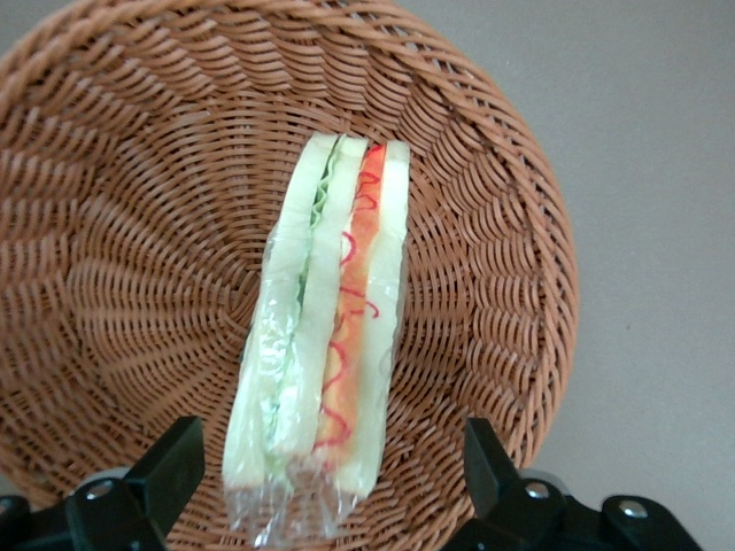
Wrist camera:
Which direction, right or left, gets the plastic-wrapped sandwich located at x=333, y=299 over to the round reddish-brown wicker basket located at x=126, y=264? -> left
Based on this camera view, which vertical direction (down or up) increases the gripper's clearance from the plastic-wrapped sandwich located at x=333, y=299? -> down
The plastic-wrapped sandwich located at x=333, y=299 is the goal; which way does the round reddish-brown wicker basket located at x=126, y=264 move relative to the camera: farther or closer? -> closer
Considering only vertical motion in the image, which direction moves the gripper toward the round reddish-brown wicker basket located at x=126, y=264? -> up
